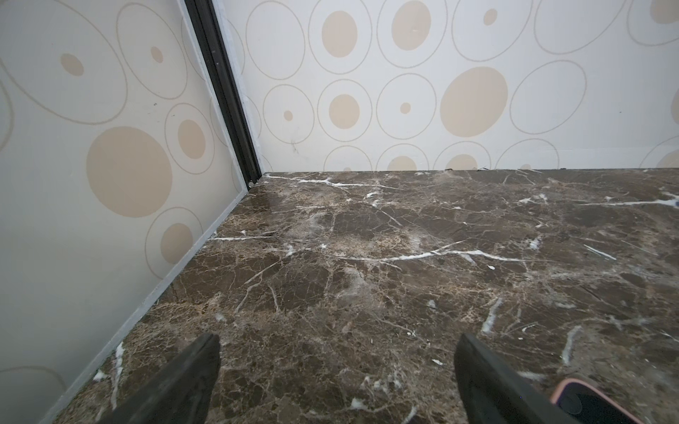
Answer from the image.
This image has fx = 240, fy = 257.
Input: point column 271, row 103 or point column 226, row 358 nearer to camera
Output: Point column 226, row 358.
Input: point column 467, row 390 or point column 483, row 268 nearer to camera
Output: Point column 467, row 390.
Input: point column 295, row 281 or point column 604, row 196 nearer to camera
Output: Point column 295, row 281.
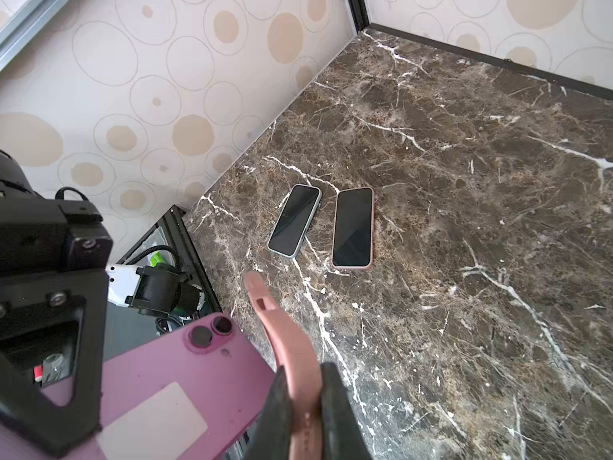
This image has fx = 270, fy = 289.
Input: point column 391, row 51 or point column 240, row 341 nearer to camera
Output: Point column 240, row 341.
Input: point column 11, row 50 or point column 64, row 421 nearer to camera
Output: Point column 64, row 421.
